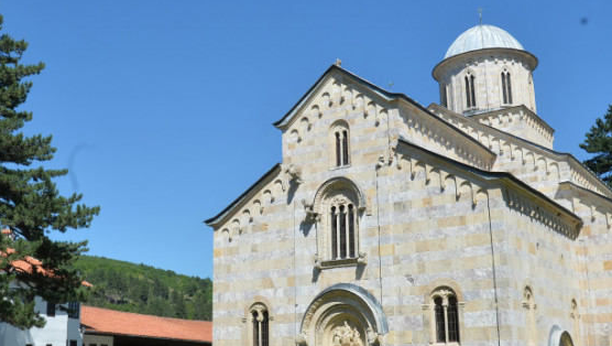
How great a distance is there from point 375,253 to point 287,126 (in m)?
6.05

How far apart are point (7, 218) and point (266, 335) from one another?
9.57 m

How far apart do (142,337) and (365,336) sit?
23229 millimetres

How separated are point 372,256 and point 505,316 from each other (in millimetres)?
4473

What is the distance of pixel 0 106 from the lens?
2143 cm

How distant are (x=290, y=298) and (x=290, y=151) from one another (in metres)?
5.29

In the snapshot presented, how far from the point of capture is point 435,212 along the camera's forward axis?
21824mm

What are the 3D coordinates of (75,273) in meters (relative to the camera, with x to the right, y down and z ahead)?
(-7.79, 3.41, 22.78)

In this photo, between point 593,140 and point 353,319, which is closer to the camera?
point 353,319

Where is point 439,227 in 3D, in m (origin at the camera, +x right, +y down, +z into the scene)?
(4.01, 1.66, 21.62)

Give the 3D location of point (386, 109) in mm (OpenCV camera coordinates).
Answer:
(2649, -2095, 23624)

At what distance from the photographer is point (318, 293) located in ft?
75.4

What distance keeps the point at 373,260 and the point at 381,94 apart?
5.59 meters

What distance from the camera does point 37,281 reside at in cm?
2203

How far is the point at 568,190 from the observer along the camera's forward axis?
27228mm

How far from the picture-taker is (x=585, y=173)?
102 ft

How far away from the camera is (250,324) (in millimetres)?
24247

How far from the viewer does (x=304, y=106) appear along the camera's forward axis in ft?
83.3

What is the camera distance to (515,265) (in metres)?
20.8

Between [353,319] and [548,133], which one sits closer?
[353,319]

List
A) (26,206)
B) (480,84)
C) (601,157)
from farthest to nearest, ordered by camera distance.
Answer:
1. (601,157)
2. (480,84)
3. (26,206)

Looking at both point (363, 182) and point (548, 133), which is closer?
point (363, 182)

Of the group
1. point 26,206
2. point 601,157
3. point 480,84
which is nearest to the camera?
point 26,206
